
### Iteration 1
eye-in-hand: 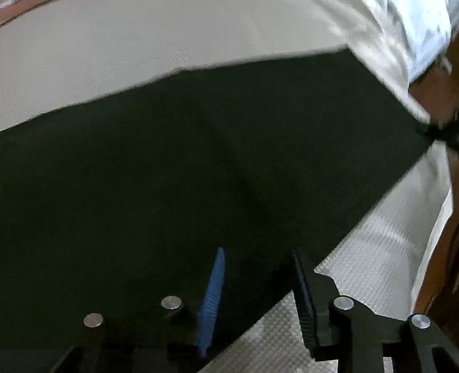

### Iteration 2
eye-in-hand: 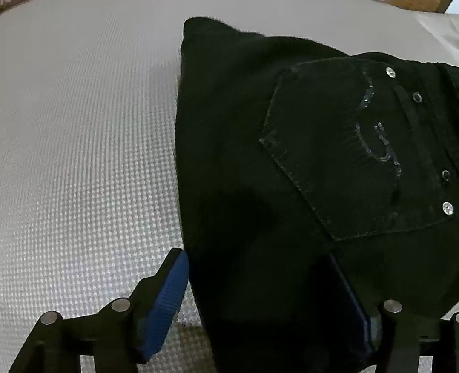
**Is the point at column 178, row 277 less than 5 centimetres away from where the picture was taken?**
Nope

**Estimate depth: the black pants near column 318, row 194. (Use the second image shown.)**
12.1 centimetres

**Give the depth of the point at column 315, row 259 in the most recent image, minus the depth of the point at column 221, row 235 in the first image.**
-5.1 centimetres

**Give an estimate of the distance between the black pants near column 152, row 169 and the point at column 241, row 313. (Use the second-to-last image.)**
10.9 centimetres

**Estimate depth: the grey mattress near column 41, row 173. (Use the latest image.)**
14.4 centimetres

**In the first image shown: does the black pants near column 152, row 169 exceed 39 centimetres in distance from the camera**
Nope

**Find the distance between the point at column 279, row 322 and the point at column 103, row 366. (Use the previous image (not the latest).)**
11.6 centimetres

